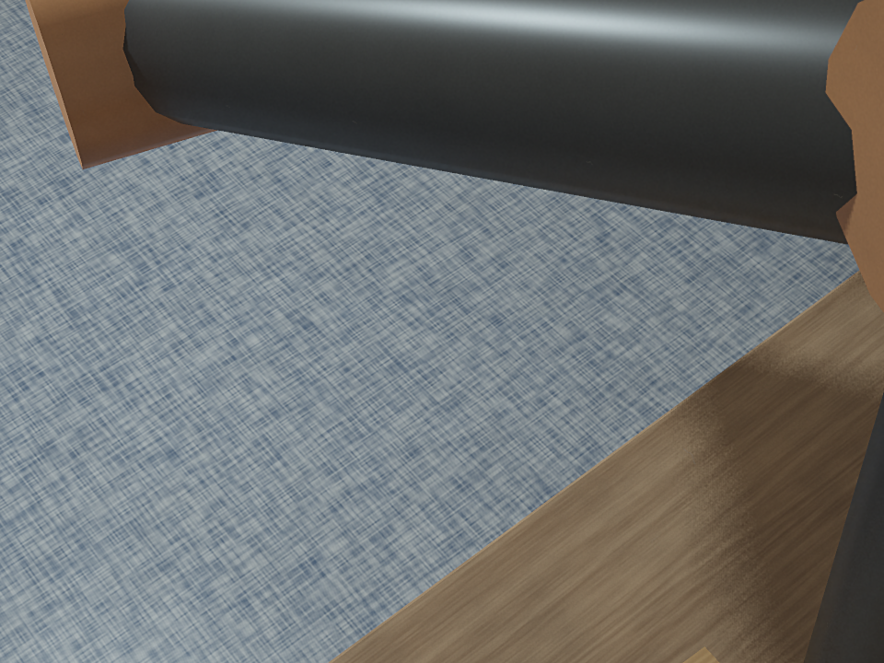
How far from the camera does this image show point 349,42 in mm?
414

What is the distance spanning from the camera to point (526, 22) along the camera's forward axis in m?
0.361

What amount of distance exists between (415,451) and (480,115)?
1.316m

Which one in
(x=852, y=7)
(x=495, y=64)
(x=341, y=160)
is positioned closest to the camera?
(x=852, y=7)

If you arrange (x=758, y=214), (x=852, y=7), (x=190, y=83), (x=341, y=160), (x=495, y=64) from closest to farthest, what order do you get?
(x=852, y=7)
(x=758, y=214)
(x=495, y=64)
(x=190, y=83)
(x=341, y=160)

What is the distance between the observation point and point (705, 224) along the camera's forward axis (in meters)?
1.883

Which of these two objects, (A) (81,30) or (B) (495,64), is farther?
(A) (81,30)

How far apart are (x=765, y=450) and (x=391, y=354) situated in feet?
3.462

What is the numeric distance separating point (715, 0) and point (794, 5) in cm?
2.2

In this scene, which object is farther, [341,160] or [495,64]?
[341,160]

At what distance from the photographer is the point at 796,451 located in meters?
0.731

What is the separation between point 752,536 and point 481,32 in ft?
1.309

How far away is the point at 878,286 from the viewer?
29.6 cm

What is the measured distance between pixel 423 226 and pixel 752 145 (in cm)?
158.5

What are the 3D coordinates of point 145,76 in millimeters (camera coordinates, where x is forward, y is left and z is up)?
(513, 104, 90)

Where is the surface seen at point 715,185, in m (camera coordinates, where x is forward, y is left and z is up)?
(0.324, -0.061, 0.033)

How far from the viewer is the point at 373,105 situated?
0.411 m

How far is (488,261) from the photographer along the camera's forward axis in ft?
6.069

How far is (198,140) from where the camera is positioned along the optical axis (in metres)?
1.991

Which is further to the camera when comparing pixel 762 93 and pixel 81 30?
pixel 81 30

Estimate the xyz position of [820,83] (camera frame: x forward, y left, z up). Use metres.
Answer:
(0.293, -0.076, 0.050)

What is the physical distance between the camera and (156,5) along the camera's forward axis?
502 millimetres

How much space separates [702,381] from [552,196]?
1.127 feet
